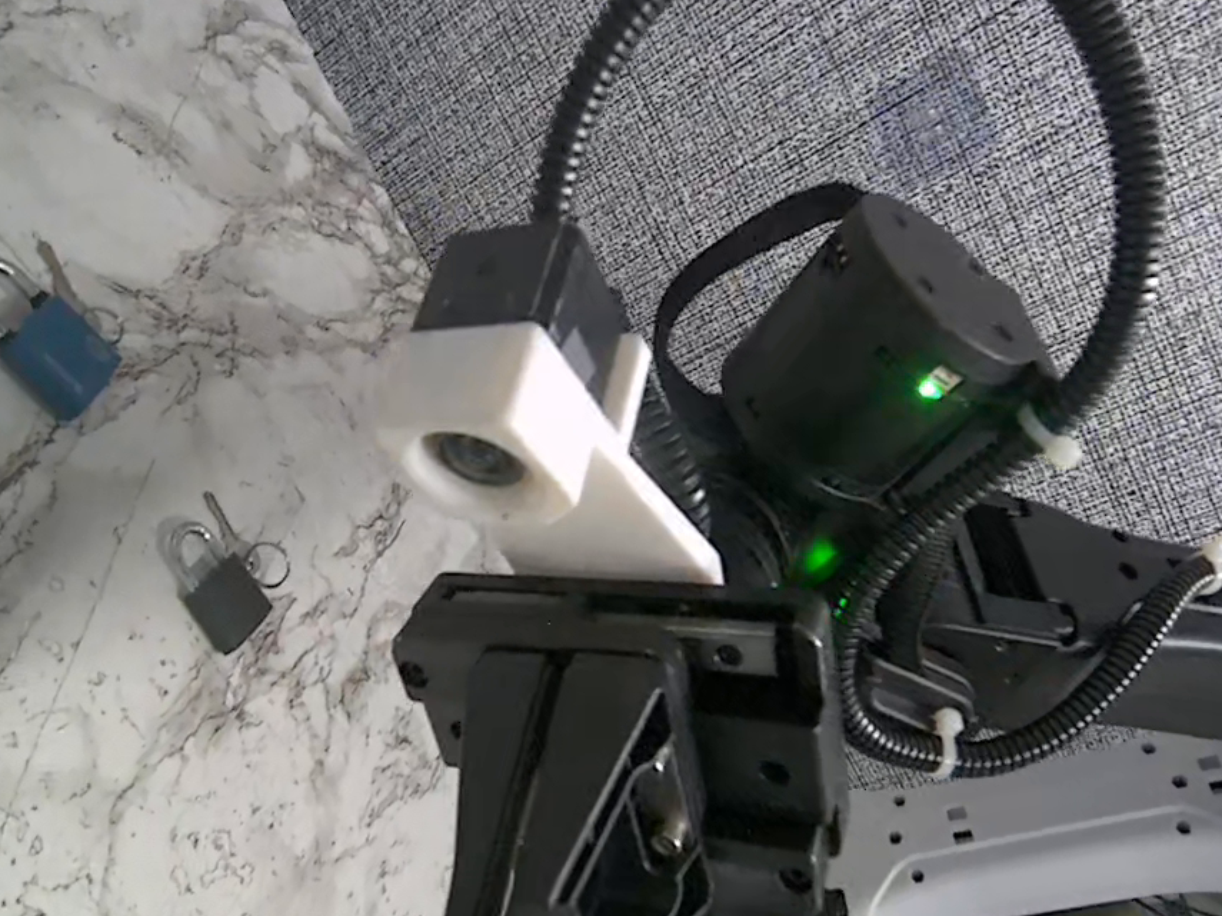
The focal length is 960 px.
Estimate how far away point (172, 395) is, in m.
0.43
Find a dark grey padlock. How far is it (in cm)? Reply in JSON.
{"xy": [212, 556], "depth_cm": 40.9}
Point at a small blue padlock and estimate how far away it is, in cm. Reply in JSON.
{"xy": [59, 355], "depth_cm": 36.4}
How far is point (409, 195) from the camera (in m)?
0.75
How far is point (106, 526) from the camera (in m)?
0.37
